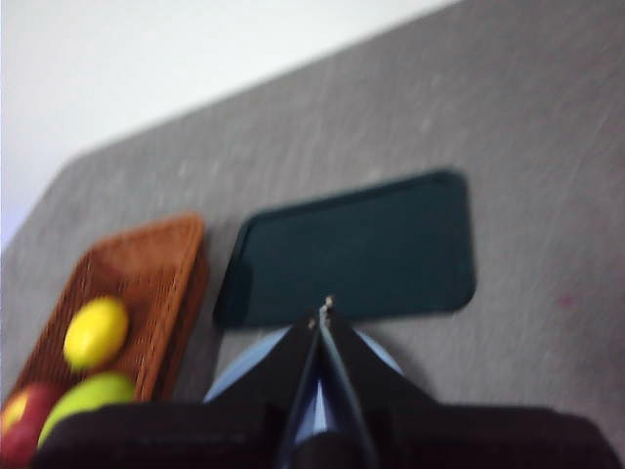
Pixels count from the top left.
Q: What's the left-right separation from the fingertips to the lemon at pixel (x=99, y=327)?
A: left: 236 mm
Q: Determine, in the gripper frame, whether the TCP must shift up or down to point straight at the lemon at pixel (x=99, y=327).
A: down
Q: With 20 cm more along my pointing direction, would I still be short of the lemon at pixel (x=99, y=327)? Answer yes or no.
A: yes
